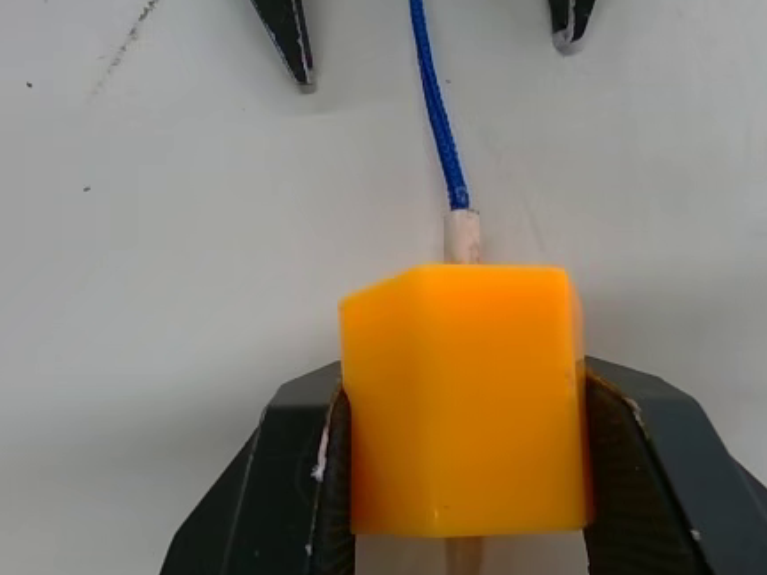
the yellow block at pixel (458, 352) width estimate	0.027 m
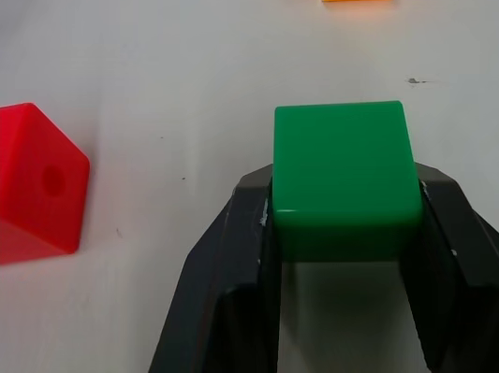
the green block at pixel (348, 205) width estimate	0.028 m
